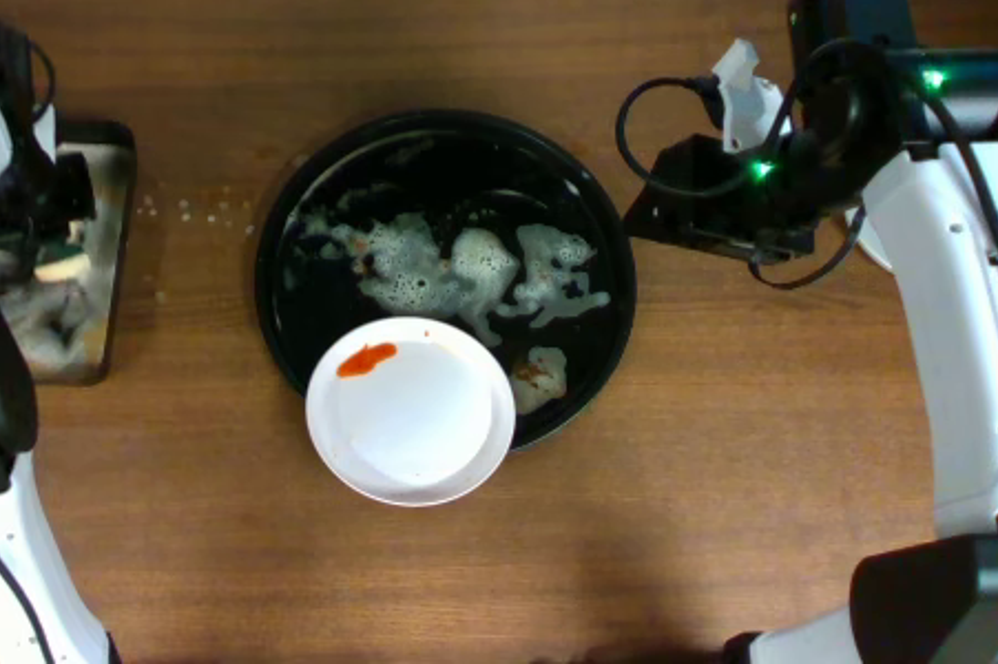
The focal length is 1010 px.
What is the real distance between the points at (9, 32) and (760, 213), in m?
0.574
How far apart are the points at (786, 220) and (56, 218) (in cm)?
57.1
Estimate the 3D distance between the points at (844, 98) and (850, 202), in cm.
10.0
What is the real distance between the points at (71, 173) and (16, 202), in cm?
7.1
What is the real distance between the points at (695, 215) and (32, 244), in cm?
55.1
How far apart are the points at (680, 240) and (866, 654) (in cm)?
26.8
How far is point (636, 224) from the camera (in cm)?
71.6
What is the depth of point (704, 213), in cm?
63.6
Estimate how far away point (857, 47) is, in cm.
55.6
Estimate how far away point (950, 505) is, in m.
0.442
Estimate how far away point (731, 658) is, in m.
0.722
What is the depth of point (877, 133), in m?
0.495
